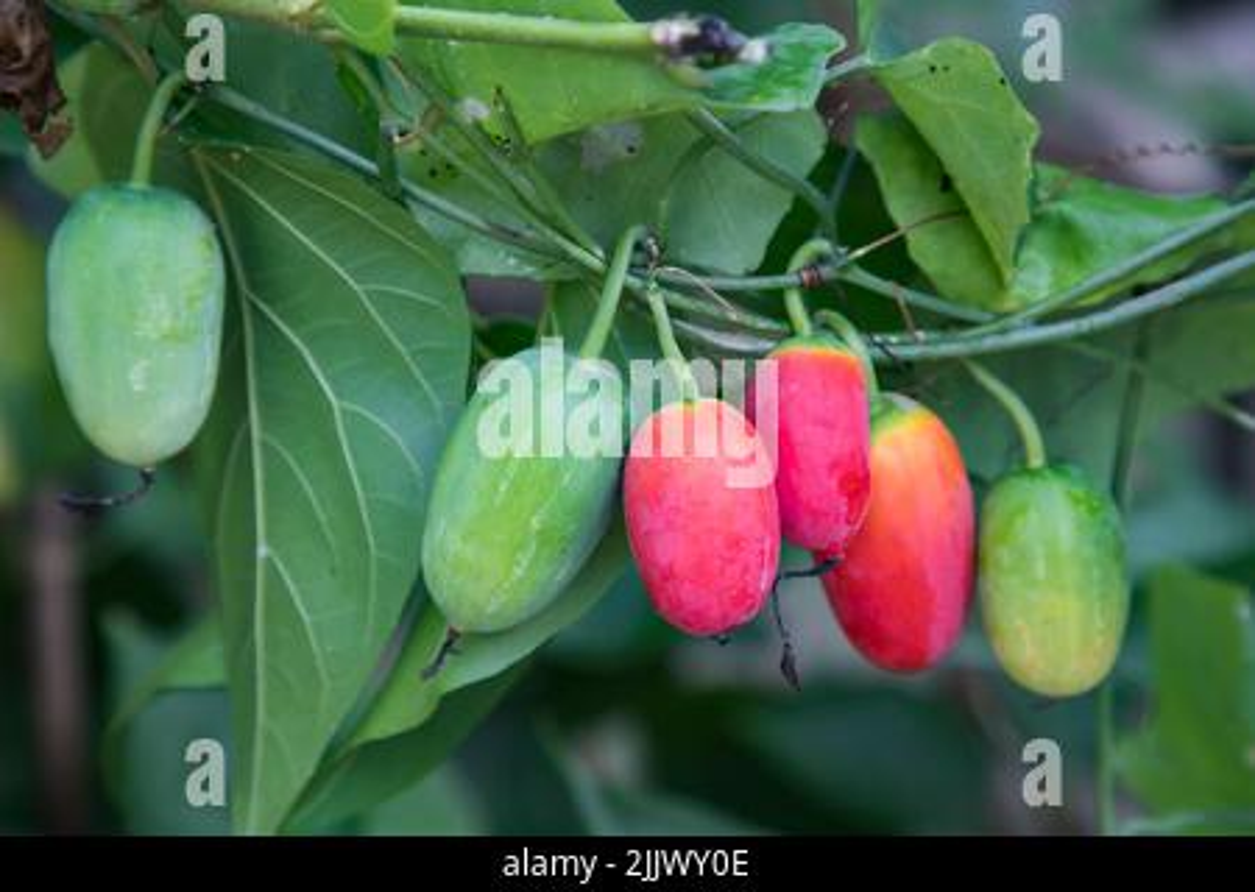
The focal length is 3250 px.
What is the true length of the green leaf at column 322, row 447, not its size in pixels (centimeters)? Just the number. 12.0
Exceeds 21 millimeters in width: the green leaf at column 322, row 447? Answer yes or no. Yes.
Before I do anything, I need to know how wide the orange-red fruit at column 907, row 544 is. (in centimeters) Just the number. 2.8
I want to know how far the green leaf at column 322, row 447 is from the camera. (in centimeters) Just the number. 60.0
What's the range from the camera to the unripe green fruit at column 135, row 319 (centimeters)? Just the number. 54.1
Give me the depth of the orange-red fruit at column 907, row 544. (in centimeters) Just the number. 58.0
